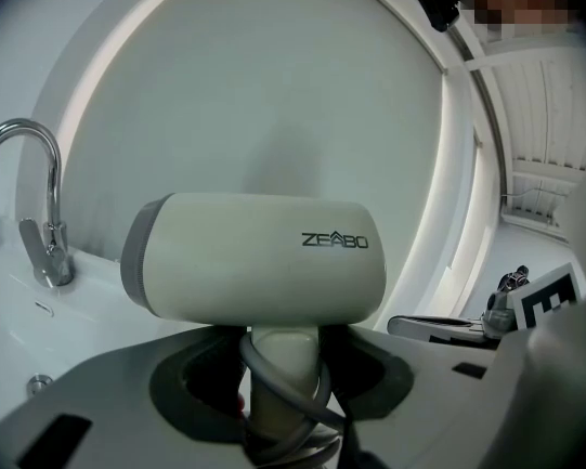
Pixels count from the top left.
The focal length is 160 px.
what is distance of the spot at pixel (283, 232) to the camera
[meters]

0.064 meters

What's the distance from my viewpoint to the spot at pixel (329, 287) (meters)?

0.062 meters

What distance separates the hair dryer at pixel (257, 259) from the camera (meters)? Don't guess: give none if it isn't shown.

0.059 meters

